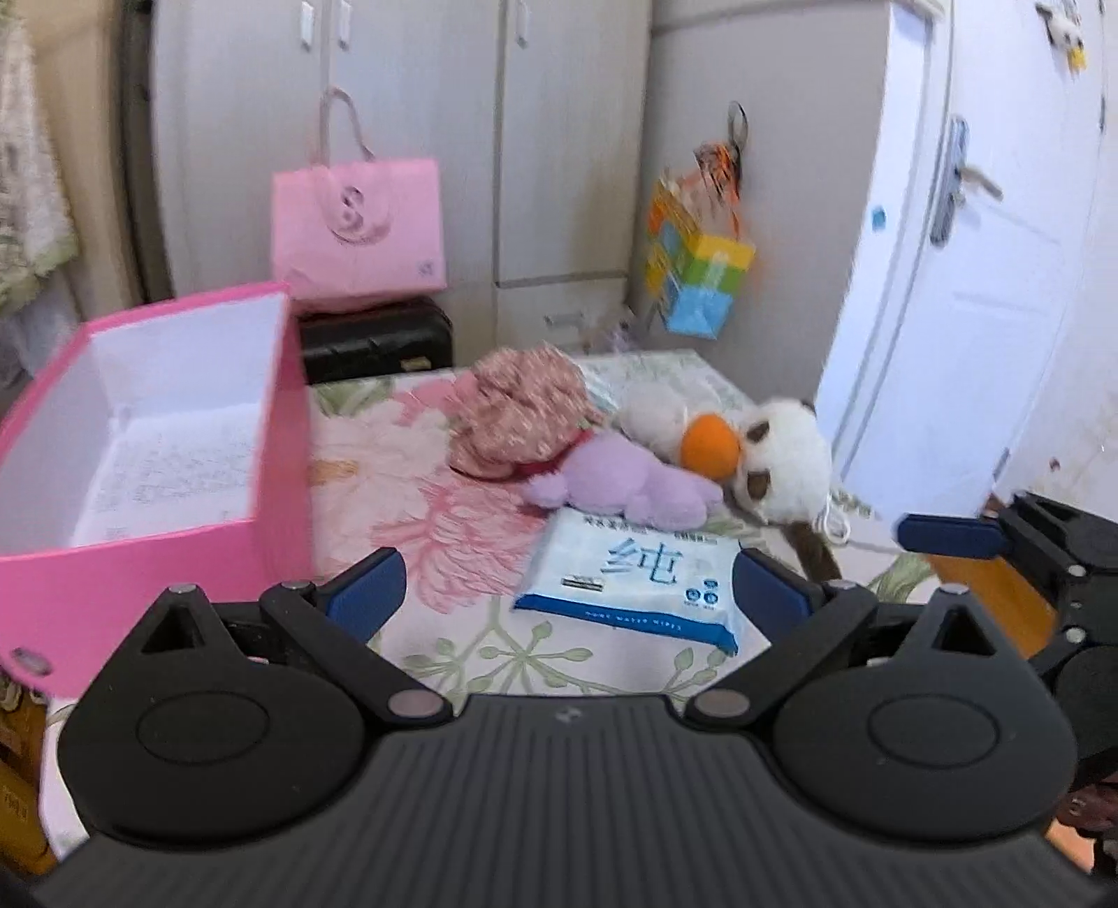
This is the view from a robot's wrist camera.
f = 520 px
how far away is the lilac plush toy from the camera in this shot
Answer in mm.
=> 322 mm.
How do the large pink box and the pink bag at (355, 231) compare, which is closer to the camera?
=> The large pink box.
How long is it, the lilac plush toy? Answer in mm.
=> 104 mm.
